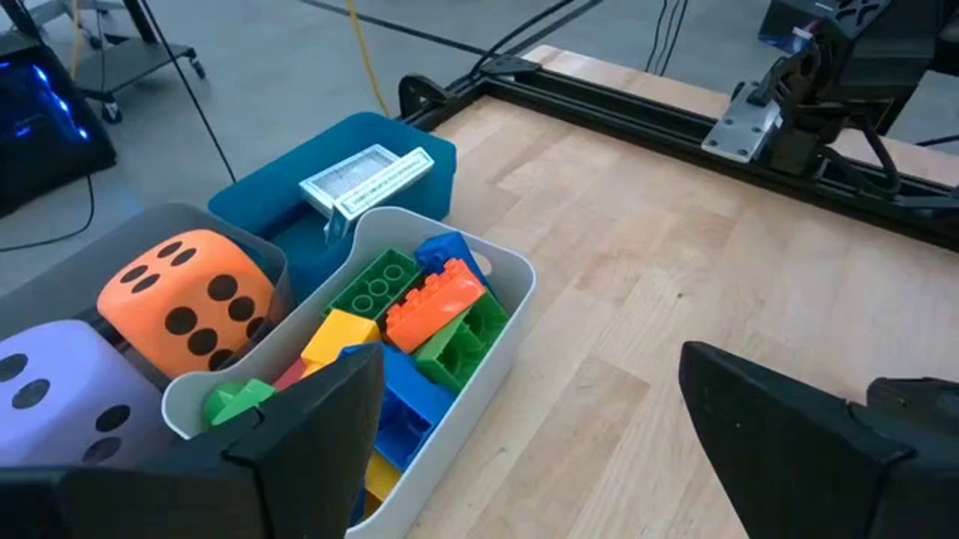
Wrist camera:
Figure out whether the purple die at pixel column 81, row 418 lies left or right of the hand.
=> left
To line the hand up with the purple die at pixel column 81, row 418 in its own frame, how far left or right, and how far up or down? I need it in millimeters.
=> 217 millimeters to the left, 98 millimeters down
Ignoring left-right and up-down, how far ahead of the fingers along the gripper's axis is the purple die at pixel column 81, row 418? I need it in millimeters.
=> approximately 109 millimeters
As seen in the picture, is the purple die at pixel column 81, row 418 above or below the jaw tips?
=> below
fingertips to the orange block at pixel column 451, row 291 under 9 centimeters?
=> no
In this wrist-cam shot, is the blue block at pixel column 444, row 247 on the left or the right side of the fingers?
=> left
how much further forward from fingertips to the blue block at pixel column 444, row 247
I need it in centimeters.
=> approximately 21.4 centimeters
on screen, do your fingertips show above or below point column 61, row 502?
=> above
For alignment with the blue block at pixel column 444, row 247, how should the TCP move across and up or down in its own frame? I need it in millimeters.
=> 37 millimeters to the left, 39 millimeters down
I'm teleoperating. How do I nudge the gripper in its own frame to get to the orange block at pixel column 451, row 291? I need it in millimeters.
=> 30 millimeters to the left, 55 millimeters down, 176 millimeters forward
